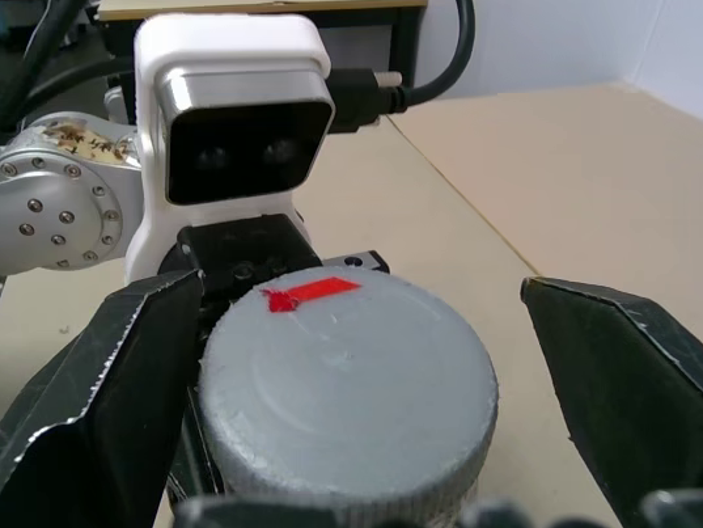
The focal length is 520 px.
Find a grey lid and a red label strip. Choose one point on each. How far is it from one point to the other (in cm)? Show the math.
Grey lid: pixel (354, 397), depth ≈ 7.7 cm
Red label strip: pixel (282, 299), depth ≈ 9.4 cm
Offset across the image ≈ 1.8 cm
Depth offset = 9.4 - 7.7 = 1.7 cm
Straight-line distance = √(offset across the image² + depth offset²) = √(1.8² + 1.7²) = 2.5 cm
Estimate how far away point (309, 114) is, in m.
0.12
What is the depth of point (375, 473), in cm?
6.7
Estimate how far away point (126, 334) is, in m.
0.07
